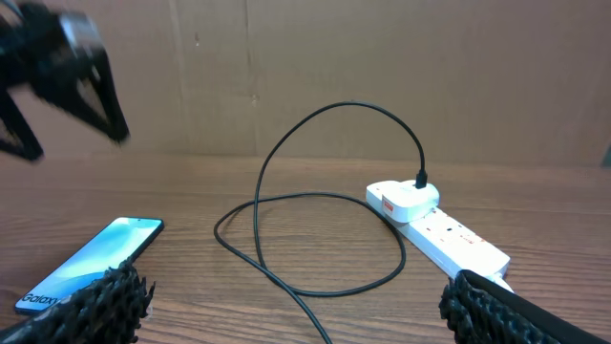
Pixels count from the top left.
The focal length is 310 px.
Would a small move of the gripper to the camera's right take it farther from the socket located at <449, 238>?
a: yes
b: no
b

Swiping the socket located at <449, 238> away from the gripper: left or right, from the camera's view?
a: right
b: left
a

